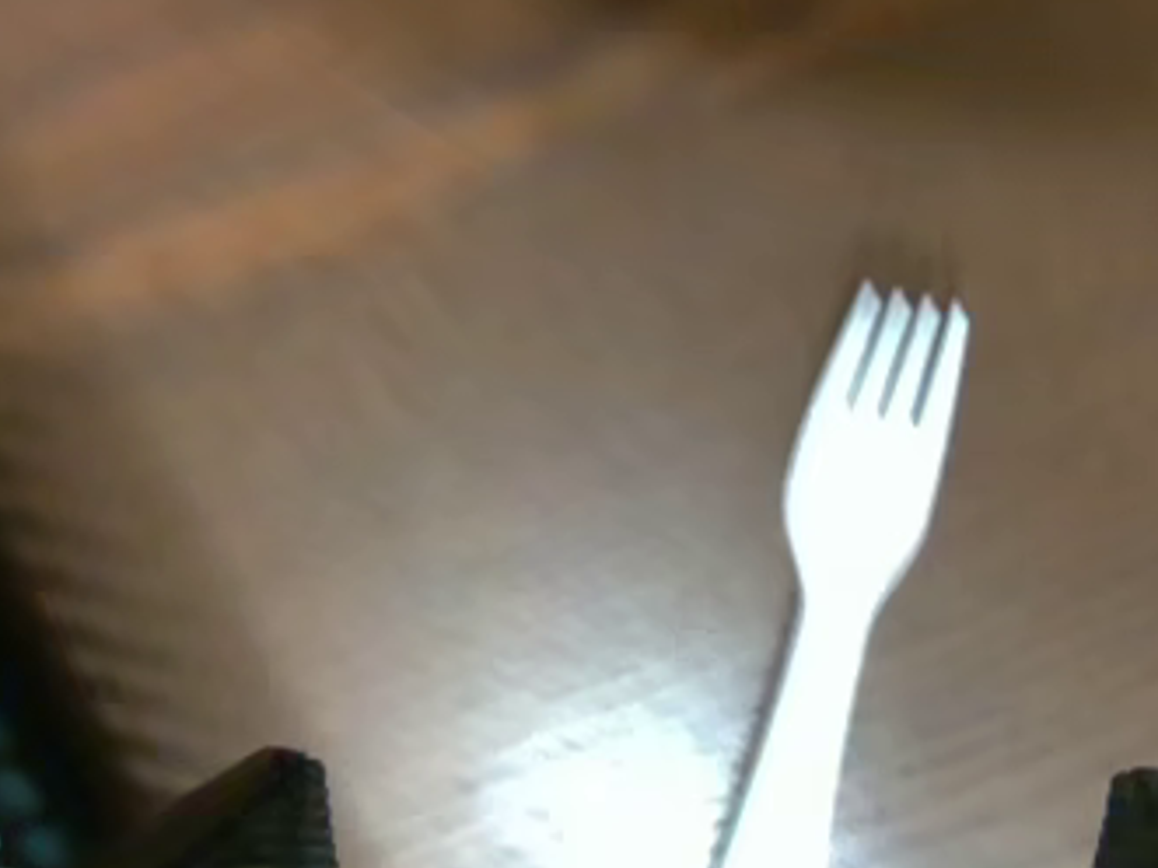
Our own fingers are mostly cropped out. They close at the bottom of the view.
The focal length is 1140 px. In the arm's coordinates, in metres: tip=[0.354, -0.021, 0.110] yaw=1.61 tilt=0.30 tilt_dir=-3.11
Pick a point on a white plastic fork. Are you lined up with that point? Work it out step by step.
White plastic fork: at (883, 400)
Going straight down, the gripper lands at: (707, 532)
Offset right in the image ≈ 0.032 m
Offset up in the image ≈ 0.026 m
Image right, in the arm's axes = (cos(yaw), sin(yaw)) = (cos(1.61), sin(1.61)) = (-0.039, 0.999)
Image up, in the arm's axes = (-sin(yaw), cos(yaw)) = (-0.999, -0.039)
Move = offset right · image right + offset up · image up = 0.032 · (-0.039, 0.999) + 0.026 · (-0.999, -0.039) = (-0.027, 0.031) m
Goal = tip + move = (0.354, -0.021) + (-0.027, 0.031) = (0.327, 0.010) m
Distance to move = √((-0.027)² + 0.031²) = 0.041 m
Lined up (within 0.02 m)? 0.041 ≥ 0.02, so no
